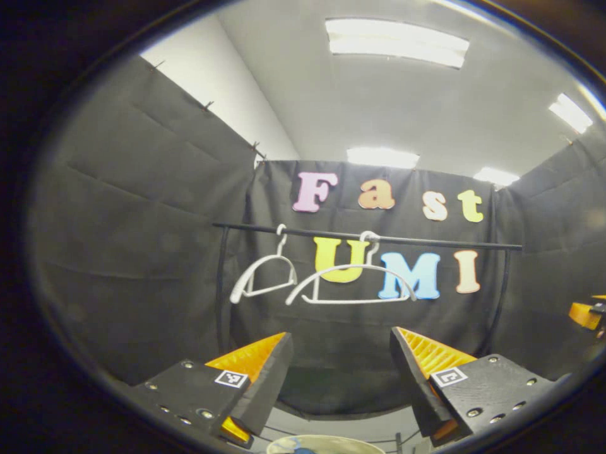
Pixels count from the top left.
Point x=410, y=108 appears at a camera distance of 1.81 metres.
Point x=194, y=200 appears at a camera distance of 0.98 metres.
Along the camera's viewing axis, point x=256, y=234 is 1.25 metres out.
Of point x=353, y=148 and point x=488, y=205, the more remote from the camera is point x=353, y=148.
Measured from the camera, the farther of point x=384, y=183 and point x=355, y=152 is point x=355, y=152.
